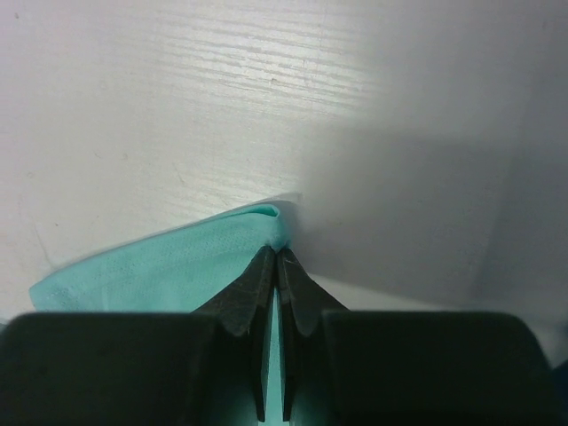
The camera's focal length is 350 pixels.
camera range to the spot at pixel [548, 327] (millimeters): 130
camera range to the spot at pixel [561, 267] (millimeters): 121
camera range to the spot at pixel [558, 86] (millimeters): 102
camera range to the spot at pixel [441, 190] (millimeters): 121
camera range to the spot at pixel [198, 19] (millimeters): 120
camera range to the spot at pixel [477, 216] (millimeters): 122
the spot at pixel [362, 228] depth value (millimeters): 134
